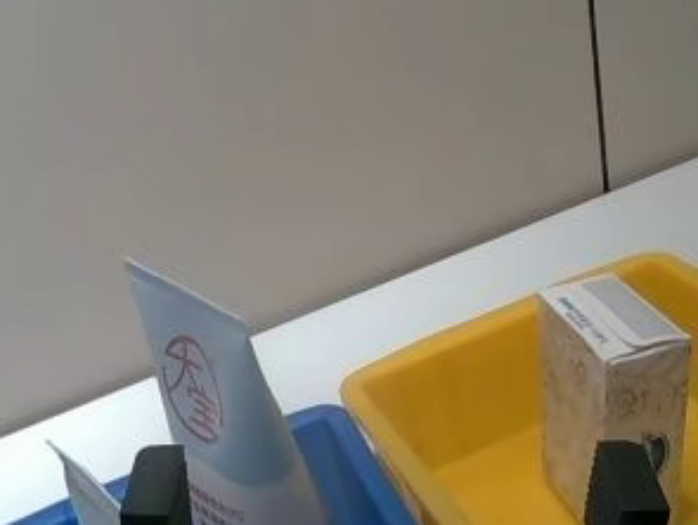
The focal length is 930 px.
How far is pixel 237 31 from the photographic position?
540 mm

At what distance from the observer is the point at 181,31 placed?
52.4 centimetres

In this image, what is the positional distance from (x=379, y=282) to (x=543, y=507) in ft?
0.852

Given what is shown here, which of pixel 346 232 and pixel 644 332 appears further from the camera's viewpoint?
pixel 346 232

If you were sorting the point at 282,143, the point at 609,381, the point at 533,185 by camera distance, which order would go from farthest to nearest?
1. the point at 533,185
2. the point at 282,143
3. the point at 609,381

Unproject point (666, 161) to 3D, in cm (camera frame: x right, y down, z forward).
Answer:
(25.4, -7.9, 75.5)

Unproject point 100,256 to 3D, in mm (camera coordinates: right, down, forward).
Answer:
(-144, -3, 543)

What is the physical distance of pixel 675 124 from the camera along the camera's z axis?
0.745 meters

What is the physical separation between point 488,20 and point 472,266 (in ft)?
0.531

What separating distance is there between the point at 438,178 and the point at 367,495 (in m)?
0.325

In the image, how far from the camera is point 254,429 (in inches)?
10.82

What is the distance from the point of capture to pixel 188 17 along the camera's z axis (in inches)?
20.60

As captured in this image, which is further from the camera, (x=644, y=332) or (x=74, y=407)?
(x=74, y=407)

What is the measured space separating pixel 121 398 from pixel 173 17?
219 mm

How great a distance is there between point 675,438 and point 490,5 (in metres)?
0.350

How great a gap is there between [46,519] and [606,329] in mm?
244

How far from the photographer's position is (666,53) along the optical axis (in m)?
0.714

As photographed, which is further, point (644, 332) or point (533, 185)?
point (533, 185)

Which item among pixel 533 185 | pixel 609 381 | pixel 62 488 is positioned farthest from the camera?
pixel 533 185

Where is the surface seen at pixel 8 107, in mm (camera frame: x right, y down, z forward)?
(-176, -79, 491)

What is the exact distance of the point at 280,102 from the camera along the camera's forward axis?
56.8cm

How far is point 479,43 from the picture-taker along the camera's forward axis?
626 millimetres

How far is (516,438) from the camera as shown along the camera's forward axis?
46.5 centimetres
